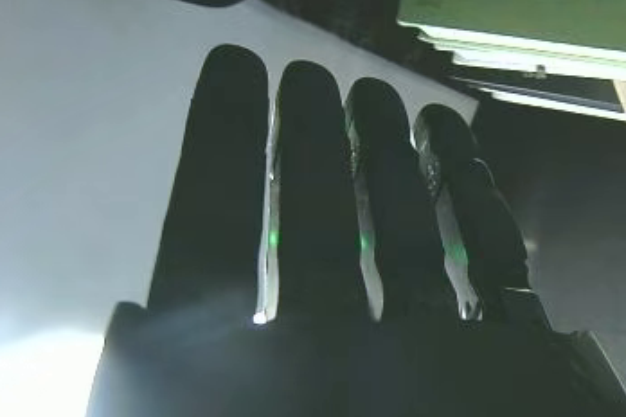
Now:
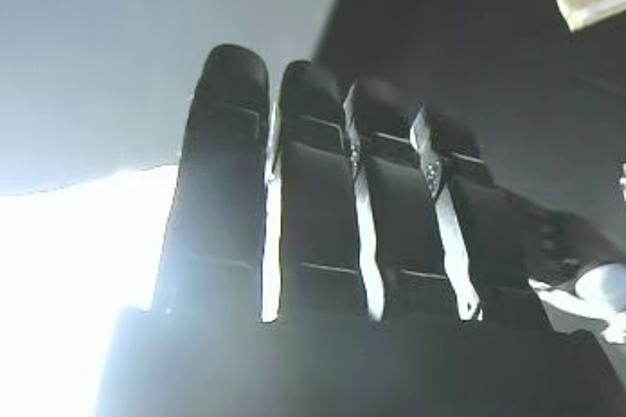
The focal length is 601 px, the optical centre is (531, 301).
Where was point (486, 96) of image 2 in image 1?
[596, 200]
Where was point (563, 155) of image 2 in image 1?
out of view
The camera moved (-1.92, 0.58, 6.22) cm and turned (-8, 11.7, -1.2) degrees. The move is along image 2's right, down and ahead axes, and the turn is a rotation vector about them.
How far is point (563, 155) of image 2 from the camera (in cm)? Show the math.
Same point in image 1: out of view, so can't triangulate
Depth ~ 91.4 cm
